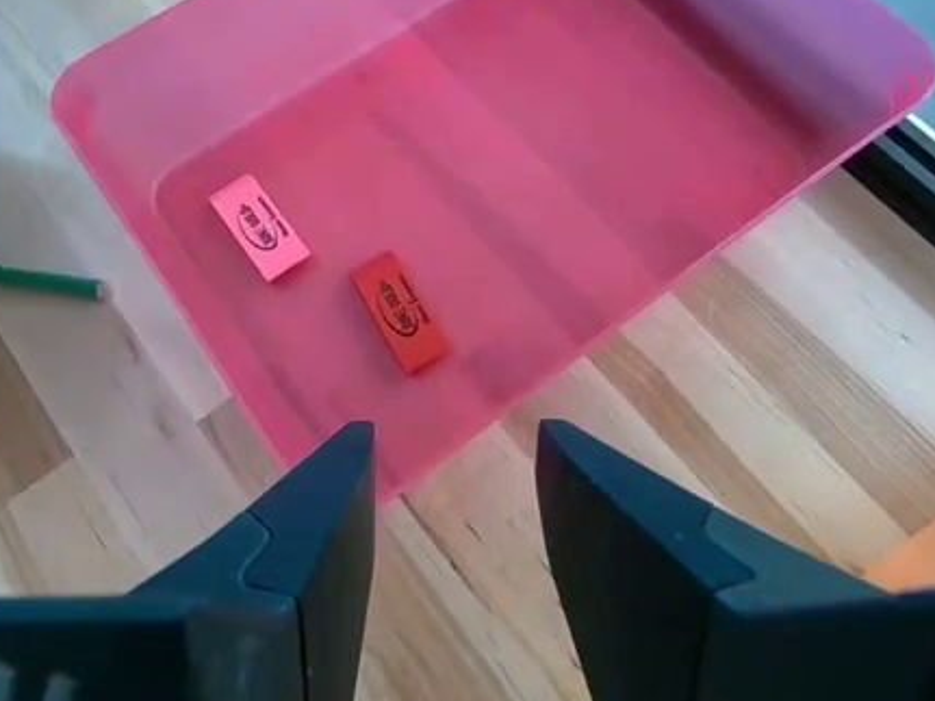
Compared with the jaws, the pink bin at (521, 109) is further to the right in the image.
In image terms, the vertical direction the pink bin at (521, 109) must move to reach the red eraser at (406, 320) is down.
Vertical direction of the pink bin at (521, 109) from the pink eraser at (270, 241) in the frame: up
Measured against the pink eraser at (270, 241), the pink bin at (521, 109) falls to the right in the image.
